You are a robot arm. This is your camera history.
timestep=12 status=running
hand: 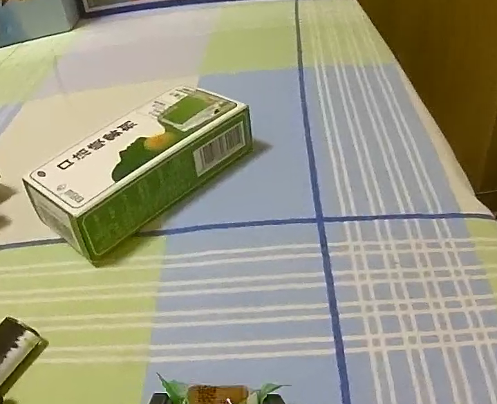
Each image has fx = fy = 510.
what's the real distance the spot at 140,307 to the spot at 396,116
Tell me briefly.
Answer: It comes to 8 inches.
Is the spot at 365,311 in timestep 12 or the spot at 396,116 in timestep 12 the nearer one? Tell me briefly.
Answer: That's the spot at 365,311 in timestep 12.
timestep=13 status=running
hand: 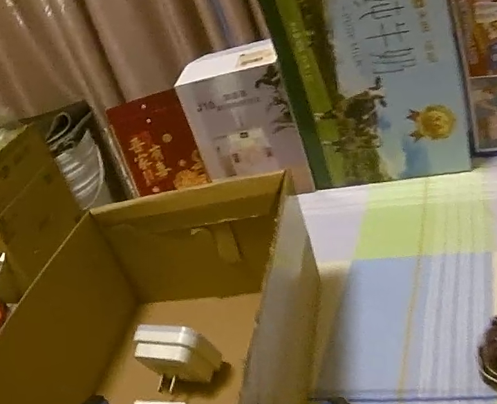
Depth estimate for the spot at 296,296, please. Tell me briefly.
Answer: 15 inches.
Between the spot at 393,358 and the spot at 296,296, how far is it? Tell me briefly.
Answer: I get 4 inches.
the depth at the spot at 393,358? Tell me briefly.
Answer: That's 16 inches.
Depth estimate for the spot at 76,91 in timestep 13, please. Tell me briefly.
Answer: I'd say 68 inches.
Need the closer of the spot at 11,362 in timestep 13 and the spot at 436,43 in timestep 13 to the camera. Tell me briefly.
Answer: That would be the spot at 11,362 in timestep 13.
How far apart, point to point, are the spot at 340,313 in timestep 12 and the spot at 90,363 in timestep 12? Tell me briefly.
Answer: About 4 inches, straight-line.
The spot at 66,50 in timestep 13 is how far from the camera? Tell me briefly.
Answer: It's 64 inches away.
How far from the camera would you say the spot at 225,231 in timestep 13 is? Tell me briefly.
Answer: Depth: 19 inches.
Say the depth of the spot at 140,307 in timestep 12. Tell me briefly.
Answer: Approximately 9 inches.
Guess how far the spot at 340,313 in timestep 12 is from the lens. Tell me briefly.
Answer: The camera is 8 inches from the spot at 340,313 in timestep 12.
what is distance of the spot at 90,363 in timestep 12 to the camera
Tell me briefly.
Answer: Roughly 8 inches.
